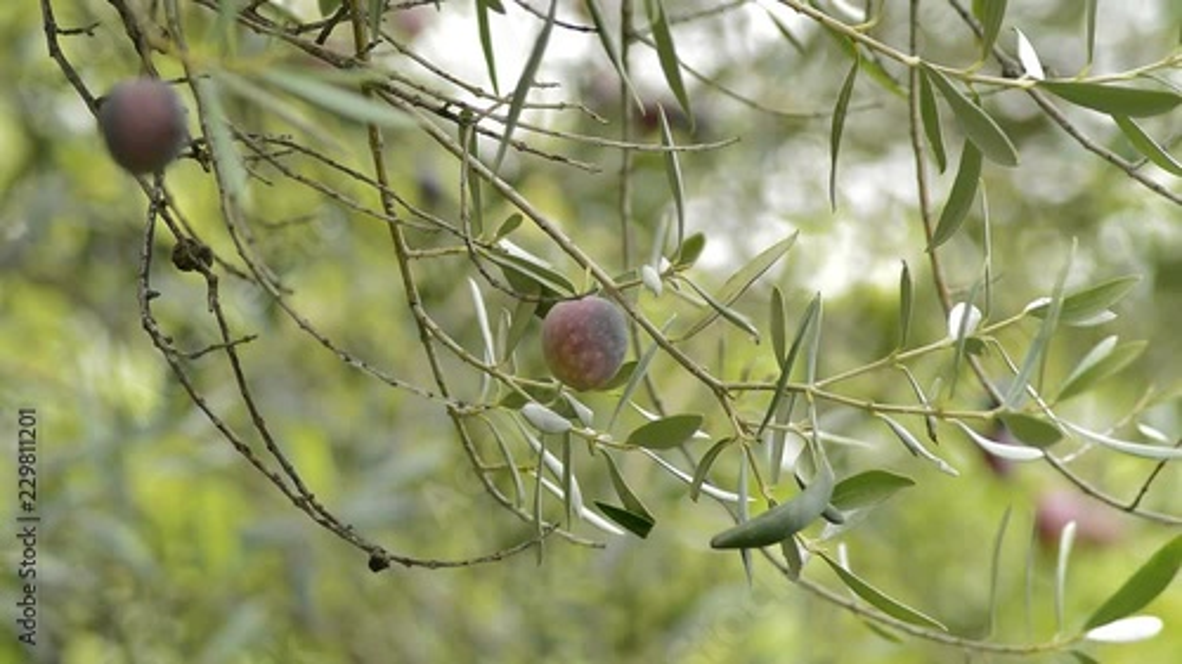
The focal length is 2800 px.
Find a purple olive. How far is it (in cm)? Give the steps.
Pixel: (585, 341)
Edge pixels: (580, 388), (592, 296)
Size in pixels = sqrt((592 - 580)^2 + (388 - 296)^2) = 93 px
Actual size: about 2.0 cm
Distance from the camera = focal length * actual size / size in pixels = 2800 * 2.0 / 93 = 60.2 cm
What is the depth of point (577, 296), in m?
0.61
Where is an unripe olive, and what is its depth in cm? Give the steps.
Pixel: (143, 124)
Edge pixels: (135, 79), (152, 171)
Size in pixels = sqrt((152 - 135)^2 + (171 - 79)^2) = 94 px
Actual size: about 1.8 cm
Distance from the camera = focal length * actual size / size in pixels = 2800 * 1.8 / 94 = 53.6 cm
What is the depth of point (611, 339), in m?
0.59
